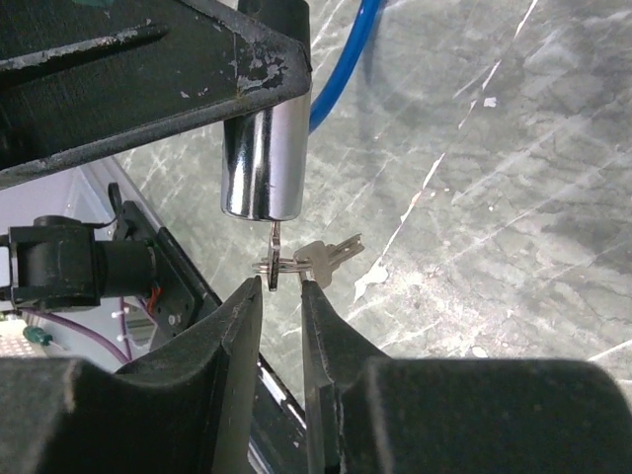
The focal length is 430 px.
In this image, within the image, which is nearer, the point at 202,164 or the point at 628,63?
the point at 628,63

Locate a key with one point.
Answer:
(274, 266)

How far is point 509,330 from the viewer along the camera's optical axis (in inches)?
9.35

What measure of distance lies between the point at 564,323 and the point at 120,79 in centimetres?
22.5

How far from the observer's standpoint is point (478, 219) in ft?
0.82

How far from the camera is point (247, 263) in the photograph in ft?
1.26

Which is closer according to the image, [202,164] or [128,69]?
[128,69]

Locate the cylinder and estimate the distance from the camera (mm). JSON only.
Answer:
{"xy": [264, 164], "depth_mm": 115}

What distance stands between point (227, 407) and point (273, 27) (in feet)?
0.30

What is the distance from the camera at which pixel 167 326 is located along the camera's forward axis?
17.94 inches

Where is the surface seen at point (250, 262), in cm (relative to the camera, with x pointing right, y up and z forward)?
(-5.9, -2.3, 38.2)

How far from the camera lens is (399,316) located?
282mm

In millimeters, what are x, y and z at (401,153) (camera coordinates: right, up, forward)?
(56, 55, 284)

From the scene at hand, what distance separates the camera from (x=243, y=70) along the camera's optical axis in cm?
10.4

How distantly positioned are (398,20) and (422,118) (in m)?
0.07

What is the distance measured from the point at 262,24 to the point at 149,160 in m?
0.45

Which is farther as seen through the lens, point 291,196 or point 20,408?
point 291,196

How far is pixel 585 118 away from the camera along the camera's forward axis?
216 millimetres

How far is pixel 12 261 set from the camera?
0.36m
